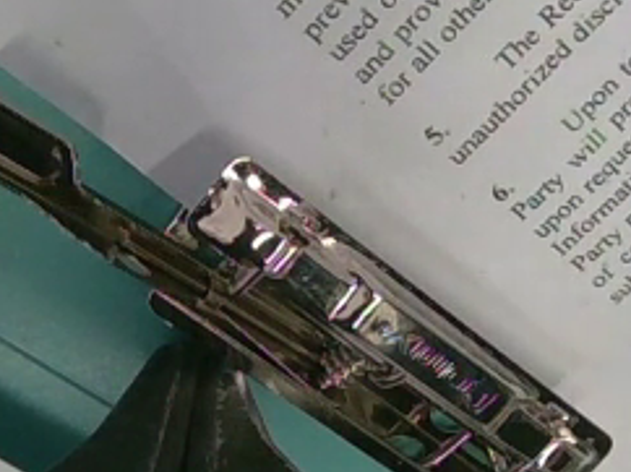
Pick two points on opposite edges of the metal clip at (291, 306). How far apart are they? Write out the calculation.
Actual size ≈ 2.2 cm
Edge pixels: (249, 364), (345, 235)
Apparent size = √((345 − 249)² + (364 − 235)²) = 161 px
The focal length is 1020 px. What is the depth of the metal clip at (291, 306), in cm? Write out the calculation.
Depth = focal length × actual size ÷ apparent size = 1020 × 2.2 ÷ 161 = 13.9 cm
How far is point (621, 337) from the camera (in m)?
0.154
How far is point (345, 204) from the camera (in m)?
0.138
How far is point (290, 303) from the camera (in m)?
0.132
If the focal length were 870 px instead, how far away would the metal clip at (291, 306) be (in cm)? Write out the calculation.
Depth = focal length × actual size ÷ apparent size = 870 × 2.2 ÷ 161 = 11.9 cm
